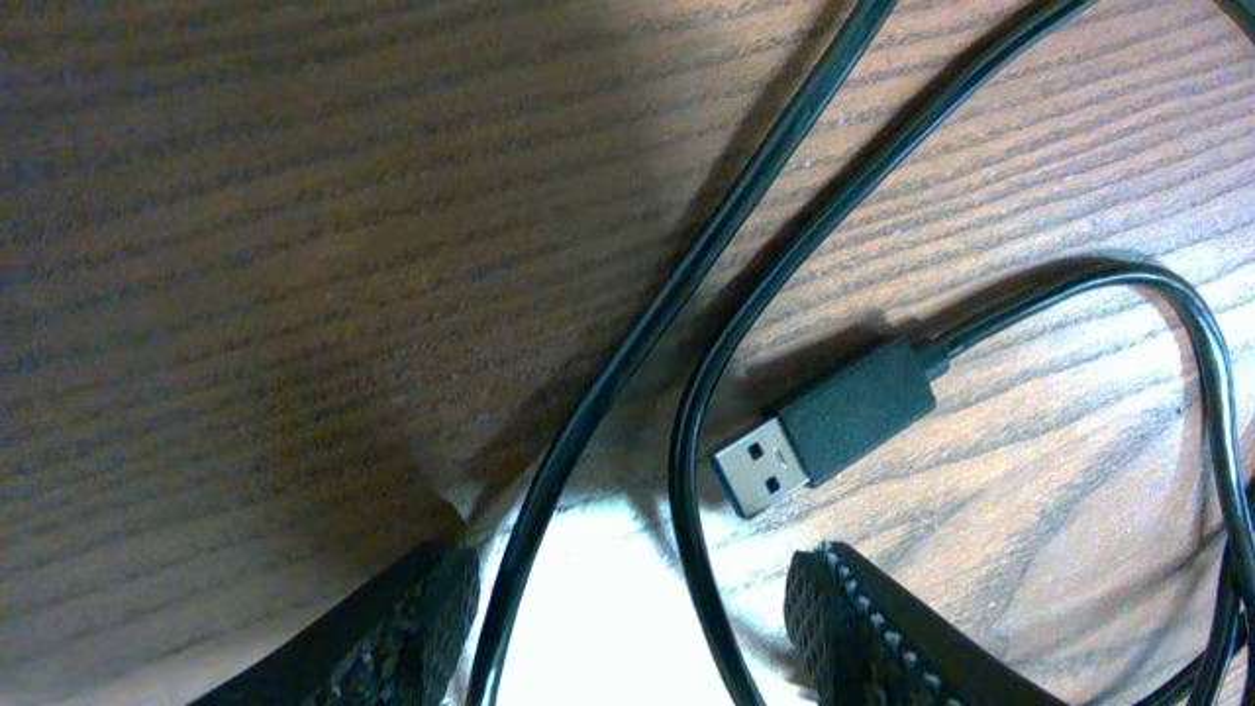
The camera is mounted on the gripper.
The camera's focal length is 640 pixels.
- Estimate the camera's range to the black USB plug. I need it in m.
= 0.105
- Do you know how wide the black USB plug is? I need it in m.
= 0.015
